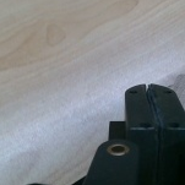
**Question:** Quick check: how far is the spot at <120, 87> from the spot at <150, 48>?
Options: 3.2 cm | 1.9 cm
**Answer:** 3.2 cm

**Question:** Report the depth value at the spot at <51, 178>.
Options: 6.6 cm | 12.7 cm | 3.4 cm
**Answer:** 12.7 cm

**Question:** What's the distance to the spot at <71, 126> from the camera position?
Options: 13.7 cm | 3.1 cm | 28.6 cm | 6.5 cm
**Answer:** 13.7 cm

**Question:** The spot at <70, 25>: less than 40 cm from camera?
Options: Yes | No
**Answer:** Yes

**Question:** depth of the spot at <120, 87>
Options: 8.1 cm | 14.6 cm | 26.3 cm
**Answer:** 14.6 cm

**Question:** Give the depth of the spot at <150, 48> relative to the camera.
Options: 30.7 cm | 21.9 cm | 15.6 cm | 11.1 cm
**Answer:** 15.6 cm

**Question:** Compute the depth of the spot at <31, 32> in camera coordinates.
Options: 16.1 cm | 9.0 cm
**Answer:** 16.1 cm

